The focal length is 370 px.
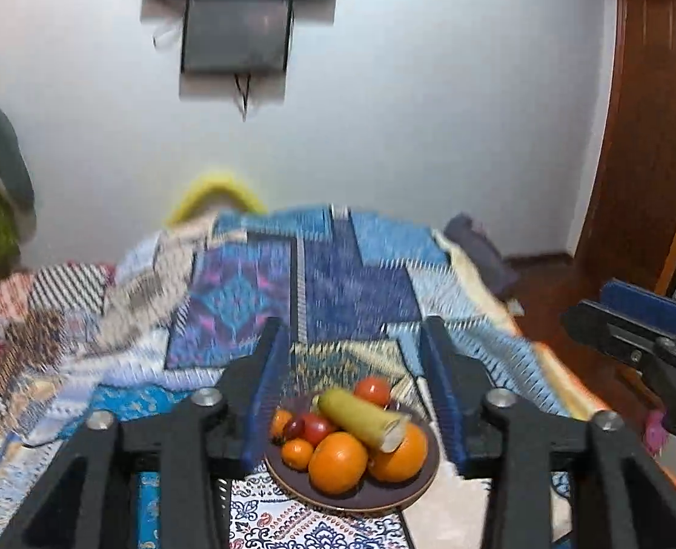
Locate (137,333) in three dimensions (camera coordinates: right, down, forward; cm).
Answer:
(-33.8, 10.7, 56.2)

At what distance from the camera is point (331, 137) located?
143.4 cm

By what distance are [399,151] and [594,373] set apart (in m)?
1.306

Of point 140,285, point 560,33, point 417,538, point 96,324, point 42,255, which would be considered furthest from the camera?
point 560,33

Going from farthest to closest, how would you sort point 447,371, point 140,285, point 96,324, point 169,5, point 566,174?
point 566,174
point 169,5
point 96,324
point 140,285
point 447,371

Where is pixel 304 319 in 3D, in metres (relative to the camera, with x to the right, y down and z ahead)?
(-0.054, 0.073, 0.599)

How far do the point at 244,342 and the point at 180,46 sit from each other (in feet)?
3.828

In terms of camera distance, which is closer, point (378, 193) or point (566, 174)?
point (378, 193)

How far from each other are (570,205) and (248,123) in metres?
1.970

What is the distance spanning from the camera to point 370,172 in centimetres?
155.7

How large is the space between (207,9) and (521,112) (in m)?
1.529

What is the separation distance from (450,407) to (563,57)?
2198 mm

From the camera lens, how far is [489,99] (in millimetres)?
1519

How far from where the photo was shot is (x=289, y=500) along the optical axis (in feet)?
1.063

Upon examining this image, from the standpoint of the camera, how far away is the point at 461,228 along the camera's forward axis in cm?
172.5

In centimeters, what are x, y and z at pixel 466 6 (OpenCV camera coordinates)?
(56.4, -117.3, 125.9)

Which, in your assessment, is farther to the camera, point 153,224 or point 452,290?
point 153,224

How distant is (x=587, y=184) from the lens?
1906 millimetres

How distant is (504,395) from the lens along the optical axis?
7.6 cm

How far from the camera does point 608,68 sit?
1535 millimetres

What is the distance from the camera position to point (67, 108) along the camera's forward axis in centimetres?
105.8

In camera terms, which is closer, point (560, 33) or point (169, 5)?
point (169, 5)

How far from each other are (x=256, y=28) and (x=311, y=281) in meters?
0.995
